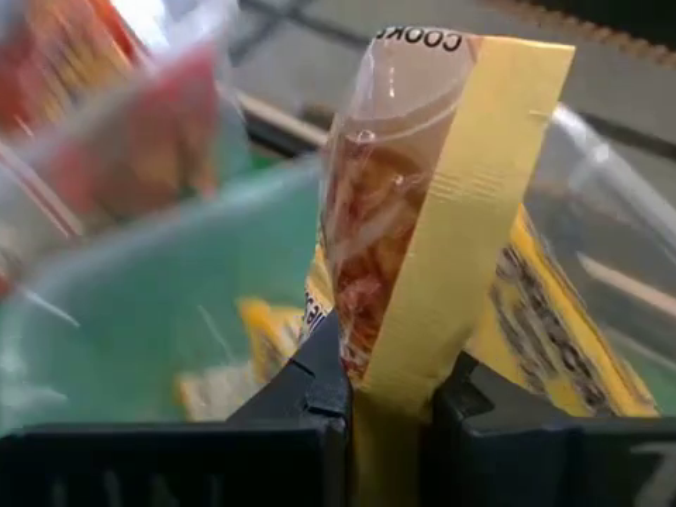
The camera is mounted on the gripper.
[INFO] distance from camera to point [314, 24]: 1789 millimetres.
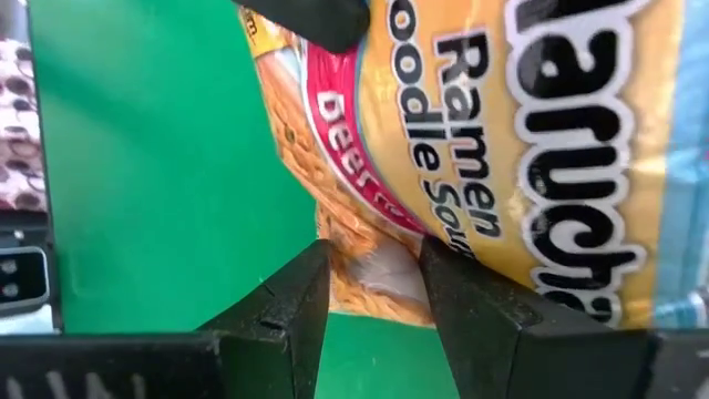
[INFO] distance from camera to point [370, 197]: 95 millimetres.
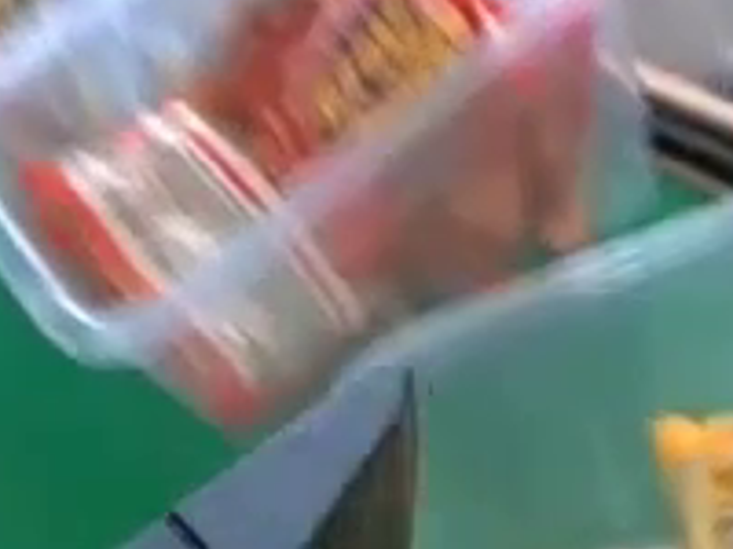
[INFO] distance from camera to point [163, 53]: 577 millimetres.
